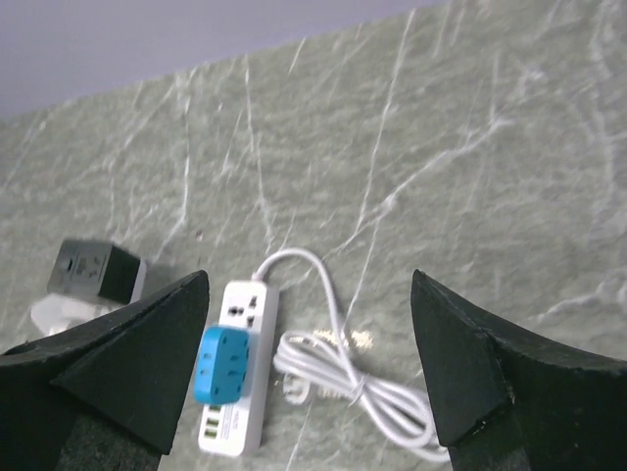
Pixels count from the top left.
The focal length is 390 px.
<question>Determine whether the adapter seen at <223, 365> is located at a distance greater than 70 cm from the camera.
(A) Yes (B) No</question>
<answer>B</answer>
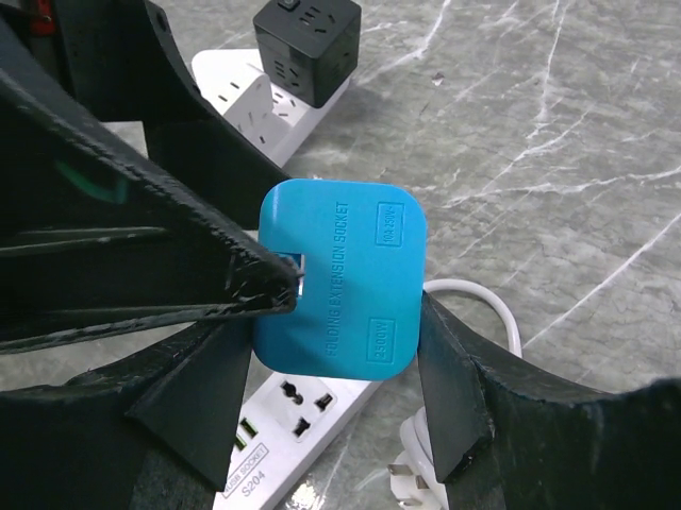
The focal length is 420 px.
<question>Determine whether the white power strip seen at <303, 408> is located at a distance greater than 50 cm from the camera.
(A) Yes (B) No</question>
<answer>B</answer>
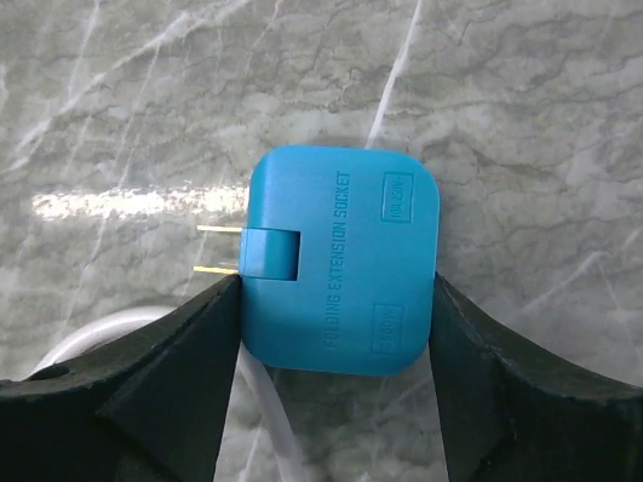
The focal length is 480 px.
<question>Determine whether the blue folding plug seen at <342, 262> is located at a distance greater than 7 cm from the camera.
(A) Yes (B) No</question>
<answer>A</answer>
